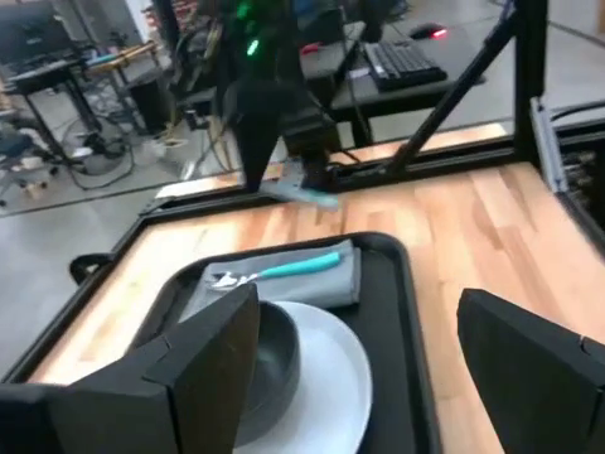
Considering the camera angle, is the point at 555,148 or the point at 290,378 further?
the point at 555,148

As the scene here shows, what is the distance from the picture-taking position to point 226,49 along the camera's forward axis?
36.7cm

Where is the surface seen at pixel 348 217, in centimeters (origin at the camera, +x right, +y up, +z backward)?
(7.5, 1.5, -65.7)

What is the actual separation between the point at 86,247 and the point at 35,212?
1151 mm

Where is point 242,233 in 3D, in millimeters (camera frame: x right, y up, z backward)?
(-100, -12, -699)

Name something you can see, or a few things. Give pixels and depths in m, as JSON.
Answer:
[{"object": "tray", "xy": [393, 290], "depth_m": 0.490}]

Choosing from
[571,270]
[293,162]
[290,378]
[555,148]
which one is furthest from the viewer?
[293,162]

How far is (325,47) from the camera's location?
1.195m

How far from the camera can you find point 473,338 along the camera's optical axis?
0.094m

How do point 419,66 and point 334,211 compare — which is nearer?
point 334,211

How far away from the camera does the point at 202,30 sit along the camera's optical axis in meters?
0.362

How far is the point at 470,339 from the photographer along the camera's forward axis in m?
0.095

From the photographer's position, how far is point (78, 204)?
347.6cm

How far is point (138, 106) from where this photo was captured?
4.202m

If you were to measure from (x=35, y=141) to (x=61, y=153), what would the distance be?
344mm

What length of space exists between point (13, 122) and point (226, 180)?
13.322 ft

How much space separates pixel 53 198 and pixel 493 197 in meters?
4.047

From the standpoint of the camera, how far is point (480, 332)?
0.090m
